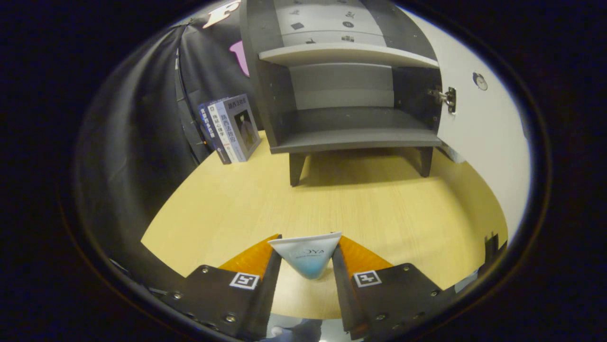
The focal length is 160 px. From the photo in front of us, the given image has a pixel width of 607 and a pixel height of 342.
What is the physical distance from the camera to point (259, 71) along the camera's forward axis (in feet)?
0.60

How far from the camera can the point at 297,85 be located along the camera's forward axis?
0.41 metres

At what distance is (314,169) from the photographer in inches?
15.88

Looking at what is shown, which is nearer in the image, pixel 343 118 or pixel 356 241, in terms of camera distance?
pixel 356 241

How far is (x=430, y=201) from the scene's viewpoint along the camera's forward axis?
0.25 meters

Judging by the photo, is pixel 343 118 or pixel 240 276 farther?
pixel 343 118

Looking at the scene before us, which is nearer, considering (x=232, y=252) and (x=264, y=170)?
(x=232, y=252)

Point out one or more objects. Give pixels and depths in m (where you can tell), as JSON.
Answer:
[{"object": "small tube", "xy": [307, 256], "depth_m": 0.114}, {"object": "dark grey cabinet", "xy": [351, 138], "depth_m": 0.257}, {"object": "black cloth wall", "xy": [137, 142]}, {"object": "metal hinge", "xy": [446, 97]}, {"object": "wooden table", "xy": [370, 209], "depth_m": 0.276}, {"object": "pale shelf", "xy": [346, 54]}]

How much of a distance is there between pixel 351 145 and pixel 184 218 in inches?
18.20

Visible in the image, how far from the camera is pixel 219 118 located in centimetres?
39.1

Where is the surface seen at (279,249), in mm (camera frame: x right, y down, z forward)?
(-23, 68, 113)

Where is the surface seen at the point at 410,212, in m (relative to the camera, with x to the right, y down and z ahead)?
(0.202, 0.078, 0.248)

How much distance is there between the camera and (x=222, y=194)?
0.38 m

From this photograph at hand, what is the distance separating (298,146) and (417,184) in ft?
0.94

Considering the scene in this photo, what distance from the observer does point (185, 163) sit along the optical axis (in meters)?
0.65

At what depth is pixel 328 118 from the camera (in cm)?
36.2

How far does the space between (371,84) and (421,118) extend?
217 mm

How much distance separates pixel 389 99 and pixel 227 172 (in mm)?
620
